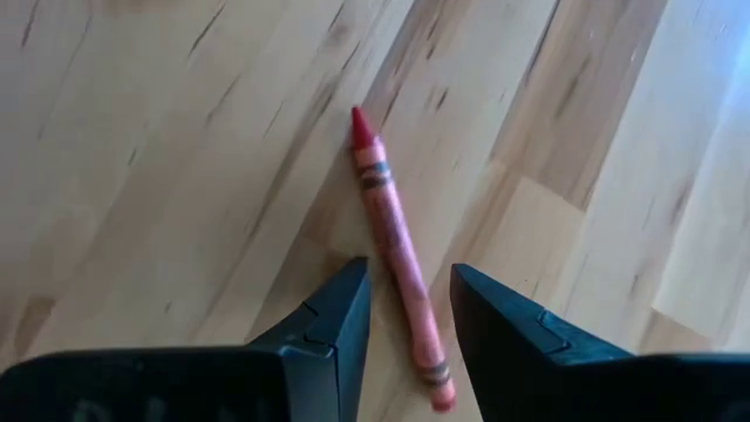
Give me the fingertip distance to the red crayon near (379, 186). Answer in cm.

2.9

